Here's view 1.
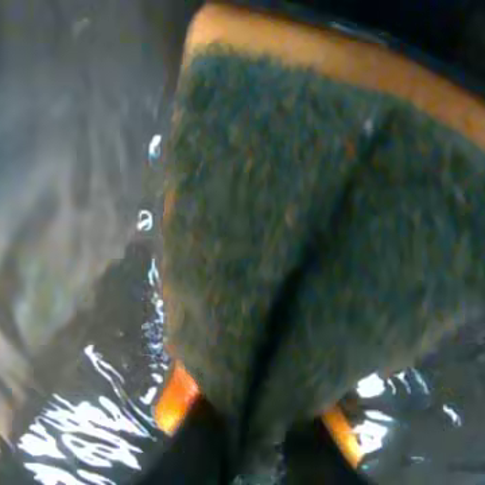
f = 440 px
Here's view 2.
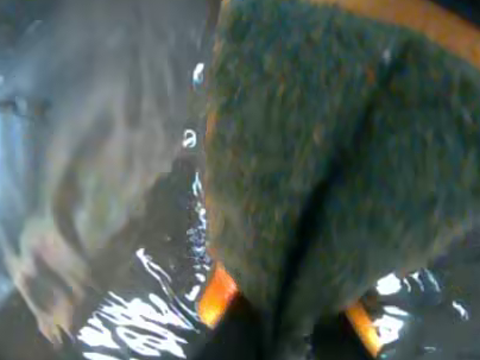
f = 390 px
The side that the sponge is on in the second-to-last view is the right.
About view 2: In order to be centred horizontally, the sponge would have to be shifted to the left.
